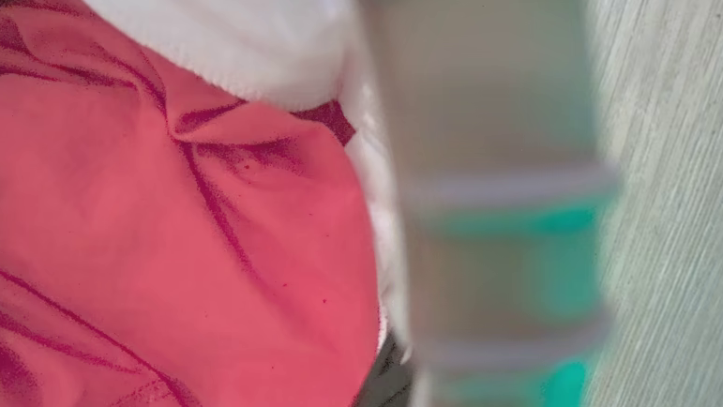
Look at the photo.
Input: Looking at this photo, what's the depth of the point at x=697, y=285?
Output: Roughly 0.165 m.
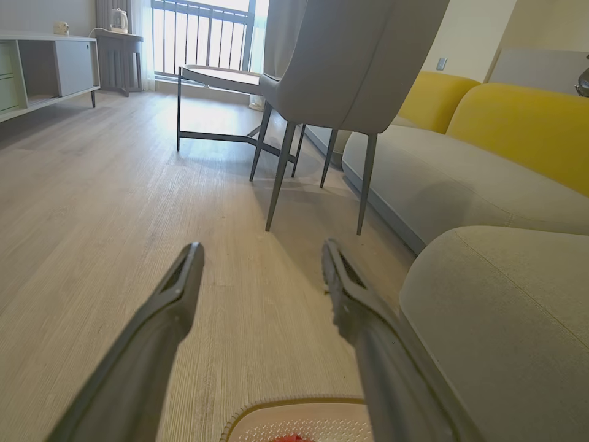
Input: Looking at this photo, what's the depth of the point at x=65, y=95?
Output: Roughly 1.754 m.
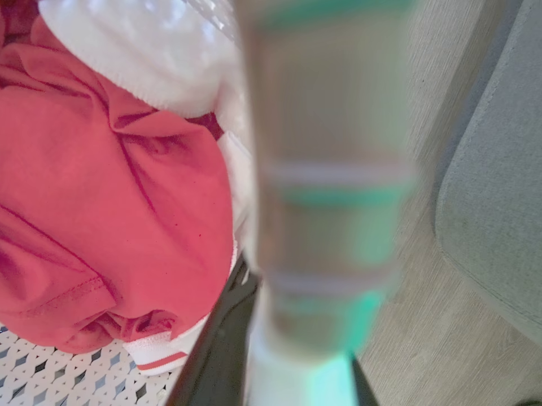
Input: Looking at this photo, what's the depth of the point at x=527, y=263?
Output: Roughly 0.193 m.
